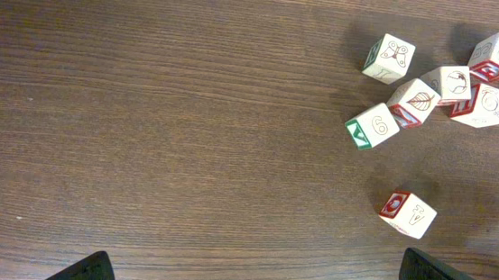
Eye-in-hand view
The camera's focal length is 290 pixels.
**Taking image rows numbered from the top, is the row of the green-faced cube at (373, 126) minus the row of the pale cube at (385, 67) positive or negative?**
positive

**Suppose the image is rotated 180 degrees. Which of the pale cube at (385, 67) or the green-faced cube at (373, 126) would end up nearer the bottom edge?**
the pale cube

